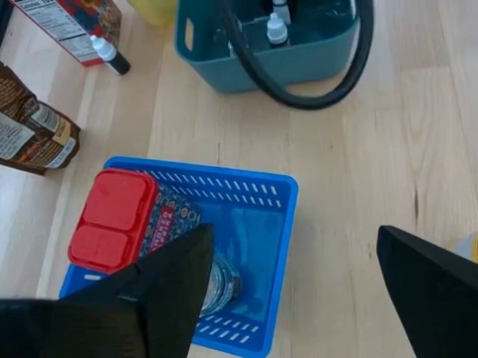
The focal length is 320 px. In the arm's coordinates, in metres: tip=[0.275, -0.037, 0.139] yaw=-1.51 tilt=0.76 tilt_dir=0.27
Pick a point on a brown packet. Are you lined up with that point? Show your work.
Brown packet: pixel (4, 128)
Where the gripper would land if lowered straight down: (316, 279)
Offset right in the image ≈ -0.252 m
Offset up in the image ≈ 0.121 m
Image right, in the arm's axes = (cos(yaw), sin(yaw)) = (cos(-1.51), sin(-1.51)) = (0.061, -0.998)
Image up, in the arm's axes = (-sin(yaw), cos(yaw)) = (0.998, 0.061)
Move = offset right × image right + offset up × image up = -0.252 × (0.061, -0.998) + 0.121 × (0.998, 0.061) = (0.105, 0.259) m
Goal = tip + move = (0.275, -0.037) + (0.105, 0.259) = (0.380, 0.222) m
Length of the move = √(0.105² + 0.259²) = 0.279 m
Lined up (within 0.02 m)? 0.279 ≥ 0.02, so no
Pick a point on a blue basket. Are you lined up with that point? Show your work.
Blue basket: pixel (245, 199)
Where the gripper would land if lowered straight down: (316, 279)
Offset right in the image ≈ -0.051 m
Offset up in the image ≈ 0.060 m
Image right, in the arm's axes = (cos(yaw), sin(yaw)) = (cos(-1.51), sin(-1.51)) = (0.061, -0.998)
Image up, in the arm's axes = (-sin(yaw), cos(yaw)) = (0.998, 0.061)
Move = offset right × image right + offset up × image up = -0.051 × (0.061, -0.998) + 0.060 × (0.998, 0.061) = (0.057, 0.055) m
Goal = tip + move = (0.275, -0.037) + (0.057, 0.055) = (0.332, 0.018) m
Length of the move = √(0.057² + 0.055²) = 0.079 m
Lined up (within 0.02 m)? 0.079 ≥ 0.02, so no
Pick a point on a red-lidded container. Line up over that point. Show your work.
Red-lidded container: pixel (108, 237)
Where the gripper would land if lowered straight down: (316, 279)
Offset right in the image ≈ -0.122 m
Offset up in the image ≈ 0.019 m
Image right, in the arm's axes = (cos(yaw), sin(yaw)) = (cos(-1.51), sin(-1.51)) = (0.061, -0.998)
Image up, in the arm's axes = (-sin(yaw), cos(yaw)) = (0.998, 0.061)
Move = offset right × image right + offset up × image up = -0.122 × (0.061, -0.998) + 0.019 × (0.998, 0.061) = (0.012, 0.123) m
Goal = tip + move = (0.275, -0.037) + (0.012, 0.123) = (0.287, 0.086) m
Length of the move = √(0.012² + 0.123²) = 0.124 m
Lined up before the move (within 0.02 m)? 0.124 ≥ 0.02, so no
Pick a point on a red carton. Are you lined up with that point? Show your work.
Red carton: pixel (73, 19)
Where the gripper would land if lowered straight down: (316, 279)
Offset right in the image ≈ -0.216 m
Offset up in the image ≈ 0.239 m
Image right, in the arm's axes = (cos(yaw), sin(yaw)) = (cos(-1.51), sin(-1.51)) = (0.061, -0.998)
Image up, in the arm's axes = (-sin(yaw), cos(yaw)) = (0.998, 0.061)
Move = offset right × image right + offset up × image up = -0.216 × (0.061, -0.998) + 0.239 × (0.998, 0.061) = (0.225, 0.230) m
Goal = tip + move = (0.275, -0.037) + (0.225, 0.230) = (0.500, 0.193) m
Length of the move = √(0.225² + 0.230²) = 0.322 m
Lined up (within 0.02 m)? 0.322 ≥ 0.02, so no
